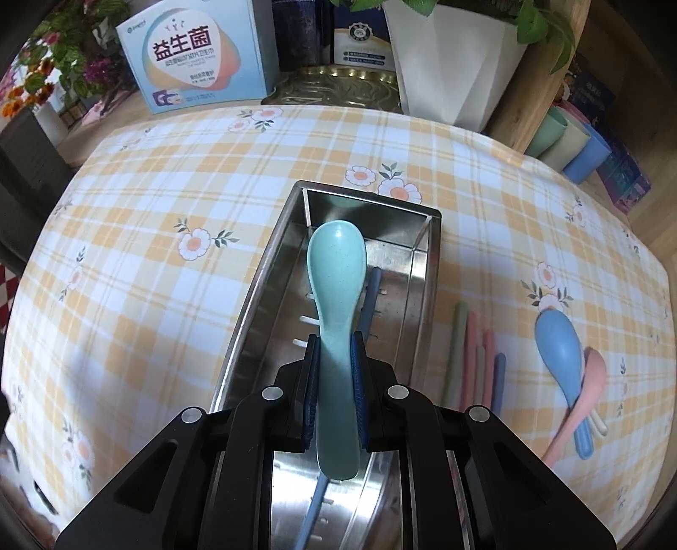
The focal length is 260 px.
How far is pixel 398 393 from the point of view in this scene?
0.253 feet

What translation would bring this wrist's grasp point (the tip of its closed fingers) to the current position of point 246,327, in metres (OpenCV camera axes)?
(-0.045, -0.014, -0.005)

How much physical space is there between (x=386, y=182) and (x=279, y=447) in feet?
0.702

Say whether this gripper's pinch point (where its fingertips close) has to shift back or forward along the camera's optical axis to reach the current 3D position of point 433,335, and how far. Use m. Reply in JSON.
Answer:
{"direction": "forward", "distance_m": 0.033}

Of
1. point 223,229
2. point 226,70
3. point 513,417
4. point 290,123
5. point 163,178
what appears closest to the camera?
point 513,417

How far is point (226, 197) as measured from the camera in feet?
0.686

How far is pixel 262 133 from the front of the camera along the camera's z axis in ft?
0.818

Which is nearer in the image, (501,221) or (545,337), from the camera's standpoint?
(545,337)

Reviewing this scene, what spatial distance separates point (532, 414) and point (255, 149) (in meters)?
0.346

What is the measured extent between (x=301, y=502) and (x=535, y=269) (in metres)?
0.259

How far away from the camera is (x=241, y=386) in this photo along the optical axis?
0.124 metres

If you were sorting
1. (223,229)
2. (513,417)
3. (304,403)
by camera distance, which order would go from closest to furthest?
(304,403)
(513,417)
(223,229)

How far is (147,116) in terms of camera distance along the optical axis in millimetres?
352

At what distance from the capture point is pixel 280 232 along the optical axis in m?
0.146

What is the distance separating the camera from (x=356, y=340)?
113mm

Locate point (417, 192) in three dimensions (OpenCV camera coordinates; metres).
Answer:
(0.074, -0.078, 0.213)

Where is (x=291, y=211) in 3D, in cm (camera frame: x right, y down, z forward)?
(-2.5, -4.2, 15.3)

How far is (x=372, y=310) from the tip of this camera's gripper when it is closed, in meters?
0.046

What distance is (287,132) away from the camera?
24.9 cm

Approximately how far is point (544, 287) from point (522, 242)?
0.155 ft

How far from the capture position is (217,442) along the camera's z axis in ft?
0.206

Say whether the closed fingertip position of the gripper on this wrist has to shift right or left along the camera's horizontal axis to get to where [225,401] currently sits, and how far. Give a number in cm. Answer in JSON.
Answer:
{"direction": "left", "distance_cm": 5.4}

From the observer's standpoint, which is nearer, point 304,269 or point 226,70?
point 304,269

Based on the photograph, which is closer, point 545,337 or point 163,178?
point 545,337

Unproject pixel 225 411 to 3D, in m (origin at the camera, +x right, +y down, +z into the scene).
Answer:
(-0.036, 0.043, 0.073)

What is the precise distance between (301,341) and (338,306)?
4.0 centimetres
